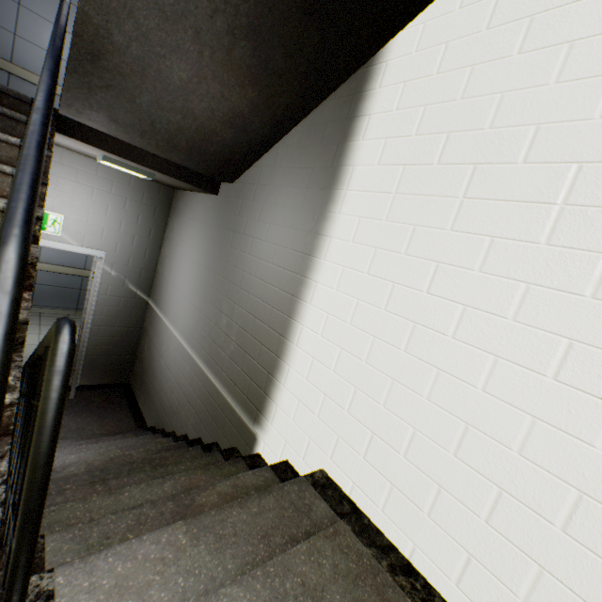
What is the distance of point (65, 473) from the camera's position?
2.12m

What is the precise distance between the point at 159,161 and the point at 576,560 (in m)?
3.92

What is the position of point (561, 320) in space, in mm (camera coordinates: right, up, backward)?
(1012, -75, -1171)

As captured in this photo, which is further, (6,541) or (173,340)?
(173,340)

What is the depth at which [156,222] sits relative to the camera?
15.4 ft

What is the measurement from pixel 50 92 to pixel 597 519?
2.38 m

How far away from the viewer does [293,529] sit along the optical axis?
1447 millimetres

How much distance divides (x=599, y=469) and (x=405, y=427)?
2.36ft

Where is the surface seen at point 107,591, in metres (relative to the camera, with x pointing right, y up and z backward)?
(-0.65, -0.97, -1.01)

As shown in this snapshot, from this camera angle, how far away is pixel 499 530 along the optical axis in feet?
4.04

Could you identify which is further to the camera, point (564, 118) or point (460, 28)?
point (460, 28)

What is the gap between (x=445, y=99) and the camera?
1.63 metres

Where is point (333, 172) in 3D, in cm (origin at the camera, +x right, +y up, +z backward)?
(24, 93, -219)

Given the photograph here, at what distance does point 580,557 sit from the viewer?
1056 millimetres

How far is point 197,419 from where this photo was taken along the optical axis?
128 inches

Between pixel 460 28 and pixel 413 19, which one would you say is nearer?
pixel 460 28

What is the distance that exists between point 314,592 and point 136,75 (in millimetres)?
3102

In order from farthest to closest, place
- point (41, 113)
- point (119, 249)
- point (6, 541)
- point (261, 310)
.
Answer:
point (119, 249), point (261, 310), point (6, 541), point (41, 113)

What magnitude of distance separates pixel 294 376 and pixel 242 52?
7.31 ft

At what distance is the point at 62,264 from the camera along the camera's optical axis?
6734mm

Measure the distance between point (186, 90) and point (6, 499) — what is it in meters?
2.90

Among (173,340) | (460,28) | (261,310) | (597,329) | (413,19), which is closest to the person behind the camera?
(597,329)

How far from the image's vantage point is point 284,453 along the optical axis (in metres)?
2.21
